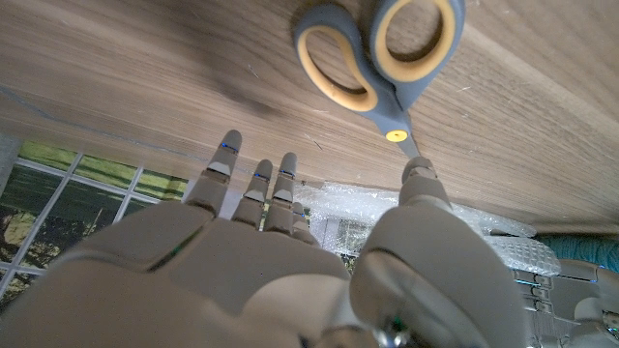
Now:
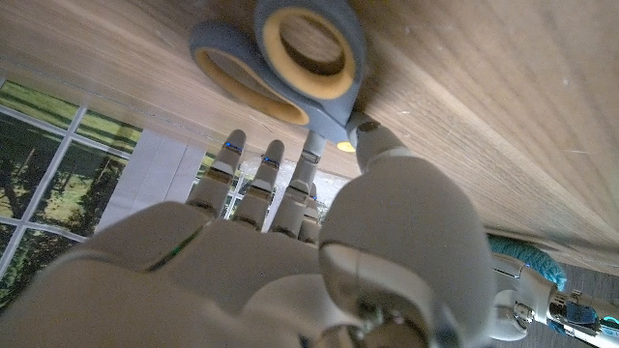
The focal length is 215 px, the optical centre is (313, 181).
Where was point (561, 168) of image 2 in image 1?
out of view
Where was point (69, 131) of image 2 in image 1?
[129, 190]
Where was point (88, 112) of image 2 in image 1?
[144, 171]
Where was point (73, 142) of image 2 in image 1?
[131, 199]
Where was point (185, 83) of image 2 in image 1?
[253, 113]
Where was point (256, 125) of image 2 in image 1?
[308, 144]
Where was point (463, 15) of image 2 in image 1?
out of view
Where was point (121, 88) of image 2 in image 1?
[188, 135]
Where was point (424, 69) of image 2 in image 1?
[489, 36]
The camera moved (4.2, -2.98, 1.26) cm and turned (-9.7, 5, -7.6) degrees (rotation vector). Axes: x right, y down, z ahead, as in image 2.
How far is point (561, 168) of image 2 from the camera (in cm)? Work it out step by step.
Same point in image 1: out of view, so can't triangulate
Estimated depth ~ 13.4 cm
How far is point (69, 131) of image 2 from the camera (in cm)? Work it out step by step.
Same point in image 1: (129, 190)
Lens distortion: small
Without the rotation = (129, 190) rotated by (9.7, -5, 7.6) degrees = (93, 124)
Shift in x = 93 - 69 = 24 px
Pixels from centre = 93 - 313 = -220 px
Depth = (focal length * move right - pixels from centre * move ahead) / shift = (215 * 4.2 - (-220) * 1.26) / 24 = (903 - (-277.2)) / 24 = 1180.2 / 24 = 49.2 cm
